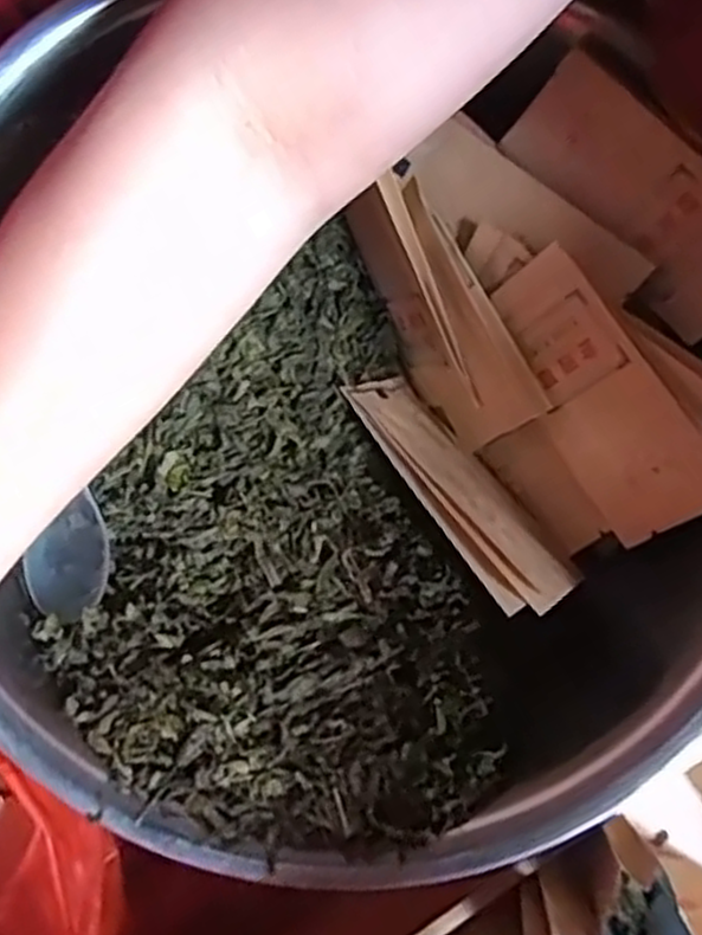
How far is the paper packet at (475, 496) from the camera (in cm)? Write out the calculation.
Endpoints: (360, 385), (553, 607)
Real span ≈ 12.2 cm
Span in the image = √((553 - 360)² + (607 - 385)²) = 294 px
Focal length ≈ 870 px
Depth = focal length · real span / span in the image = 870 · 12.2 / 294 = 36.1 cm
